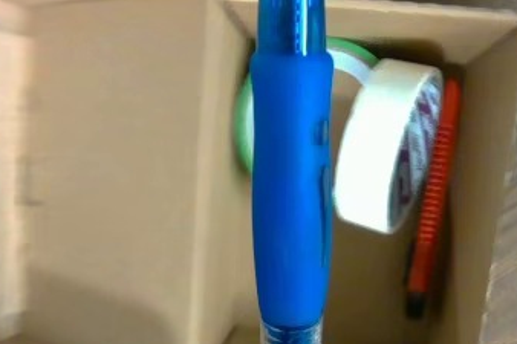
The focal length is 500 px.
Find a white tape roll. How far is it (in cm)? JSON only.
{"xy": [392, 126], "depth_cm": 23.0}
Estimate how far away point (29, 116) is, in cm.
27.5
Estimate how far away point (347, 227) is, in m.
0.32
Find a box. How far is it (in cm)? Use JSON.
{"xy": [100, 317], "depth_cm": 26.1}
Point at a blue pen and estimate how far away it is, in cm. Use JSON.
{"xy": [289, 61], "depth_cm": 7.0}
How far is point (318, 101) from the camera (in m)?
0.07
